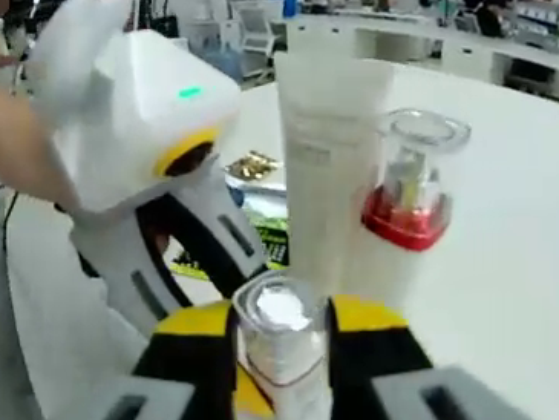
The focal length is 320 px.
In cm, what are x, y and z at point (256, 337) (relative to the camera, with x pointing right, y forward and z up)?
(-0.8, 11.2, -4.8)

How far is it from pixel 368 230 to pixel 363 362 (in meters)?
0.078

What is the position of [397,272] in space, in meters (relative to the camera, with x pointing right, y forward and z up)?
(0.052, 0.136, -0.029)

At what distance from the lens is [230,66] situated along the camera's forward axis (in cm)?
330.2

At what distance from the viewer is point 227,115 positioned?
10.9 cm

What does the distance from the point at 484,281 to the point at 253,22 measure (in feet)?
11.648

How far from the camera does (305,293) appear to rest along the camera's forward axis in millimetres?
116

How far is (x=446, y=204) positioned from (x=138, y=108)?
0.130 m

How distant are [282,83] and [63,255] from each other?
30.2 centimetres

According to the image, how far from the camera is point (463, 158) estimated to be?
0.419 metres

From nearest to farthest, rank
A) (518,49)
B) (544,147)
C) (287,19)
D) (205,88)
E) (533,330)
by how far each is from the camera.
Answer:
(205,88) → (533,330) → (544,147) → (518,49) → (287,19)

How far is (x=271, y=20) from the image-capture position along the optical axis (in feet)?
9.791

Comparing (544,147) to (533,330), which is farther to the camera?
(544,147)

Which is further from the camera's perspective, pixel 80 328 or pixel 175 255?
pixel 175 255

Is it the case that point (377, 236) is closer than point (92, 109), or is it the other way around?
point (92, 109)

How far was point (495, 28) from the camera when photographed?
226.4 cm

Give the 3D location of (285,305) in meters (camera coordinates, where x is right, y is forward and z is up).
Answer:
(0.002, 0.112, -0.035)

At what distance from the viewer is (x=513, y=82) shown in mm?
2139

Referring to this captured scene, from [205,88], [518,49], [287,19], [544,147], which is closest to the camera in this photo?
[205,88]

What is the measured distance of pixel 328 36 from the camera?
2423 mm

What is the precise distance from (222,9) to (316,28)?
161.8cm

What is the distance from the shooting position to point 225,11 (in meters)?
3.340

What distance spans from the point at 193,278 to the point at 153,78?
0.214 meters
